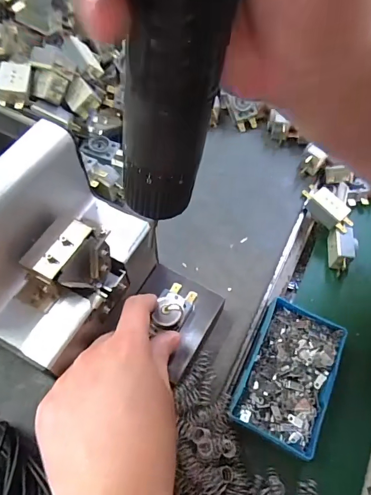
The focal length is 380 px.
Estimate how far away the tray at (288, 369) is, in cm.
33.1
